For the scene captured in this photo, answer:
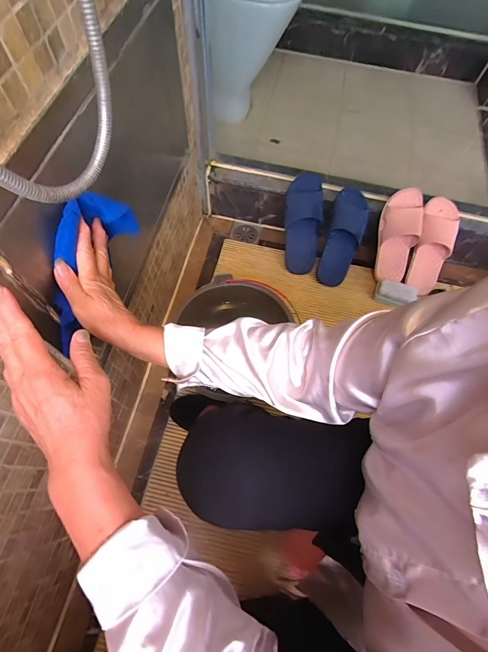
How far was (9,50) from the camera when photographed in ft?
0.935

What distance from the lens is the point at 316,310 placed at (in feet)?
3.300

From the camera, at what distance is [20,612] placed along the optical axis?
1.618 feet

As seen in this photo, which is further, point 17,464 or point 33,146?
point 17,464

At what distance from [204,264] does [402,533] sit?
3.106 ft

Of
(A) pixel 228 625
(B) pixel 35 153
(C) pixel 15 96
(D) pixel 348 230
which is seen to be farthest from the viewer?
(D) pixel 348 230

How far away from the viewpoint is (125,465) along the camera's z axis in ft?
2.433

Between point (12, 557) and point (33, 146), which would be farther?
point (12, 557)

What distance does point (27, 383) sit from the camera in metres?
0.280

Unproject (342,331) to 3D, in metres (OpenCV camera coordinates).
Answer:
(0.107, 0.006, 0.351)

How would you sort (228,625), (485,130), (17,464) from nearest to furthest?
(228,625), (17,464), (485,130)

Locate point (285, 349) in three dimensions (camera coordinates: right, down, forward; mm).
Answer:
(49, 28, 387)

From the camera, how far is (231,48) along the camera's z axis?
114.3 cm

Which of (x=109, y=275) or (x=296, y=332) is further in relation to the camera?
(x=109, y=275)

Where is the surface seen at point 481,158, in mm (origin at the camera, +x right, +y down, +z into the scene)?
(1035, -731, 1424)

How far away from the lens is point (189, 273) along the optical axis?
103.4 cm

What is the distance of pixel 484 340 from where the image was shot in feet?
0.712

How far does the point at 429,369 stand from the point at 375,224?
96.4cm

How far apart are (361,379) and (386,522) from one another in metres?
0.118

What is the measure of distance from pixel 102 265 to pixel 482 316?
412 millimetres

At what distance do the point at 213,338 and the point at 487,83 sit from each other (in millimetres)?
2101

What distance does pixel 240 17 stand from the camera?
1021mm

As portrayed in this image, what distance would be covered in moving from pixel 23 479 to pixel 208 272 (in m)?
0.796
